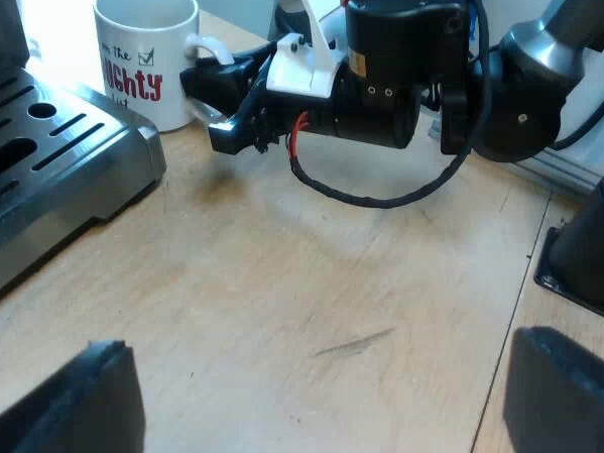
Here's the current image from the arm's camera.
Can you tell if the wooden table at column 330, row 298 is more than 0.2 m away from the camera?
yes
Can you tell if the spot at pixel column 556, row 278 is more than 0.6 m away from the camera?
no
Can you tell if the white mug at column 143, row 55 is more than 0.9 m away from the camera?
no
